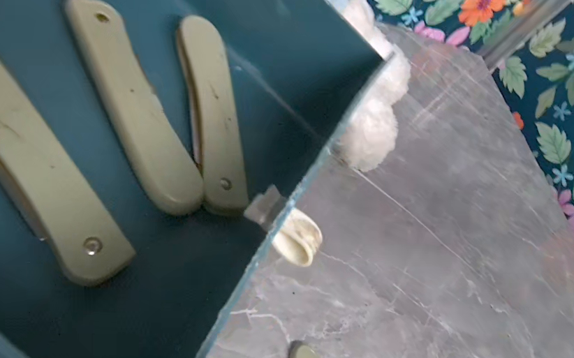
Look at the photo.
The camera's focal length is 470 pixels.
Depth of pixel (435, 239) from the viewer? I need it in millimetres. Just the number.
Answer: 520
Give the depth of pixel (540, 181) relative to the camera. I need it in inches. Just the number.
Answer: 28.7
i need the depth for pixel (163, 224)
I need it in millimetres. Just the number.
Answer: 190
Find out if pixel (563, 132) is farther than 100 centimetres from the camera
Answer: no
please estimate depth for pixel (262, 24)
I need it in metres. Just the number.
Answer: 0.235
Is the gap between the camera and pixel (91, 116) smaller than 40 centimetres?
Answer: yes
